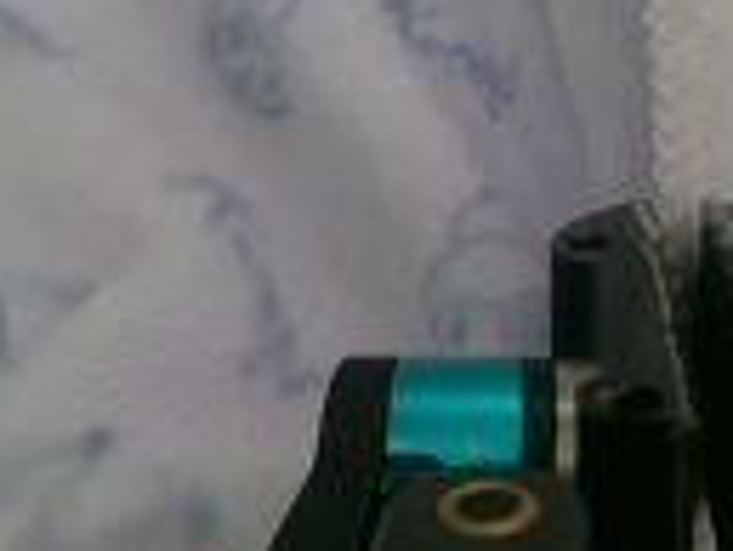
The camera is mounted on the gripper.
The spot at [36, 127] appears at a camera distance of 14 cm.
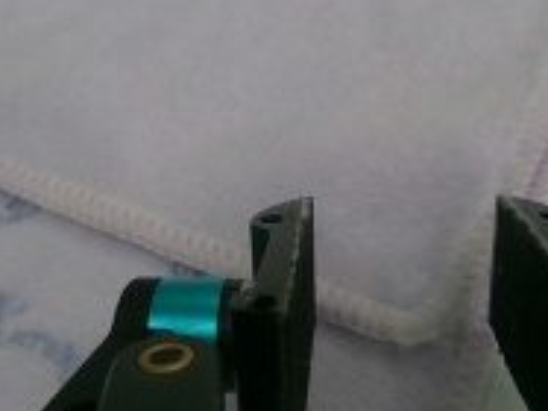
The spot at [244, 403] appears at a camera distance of 7 cm.
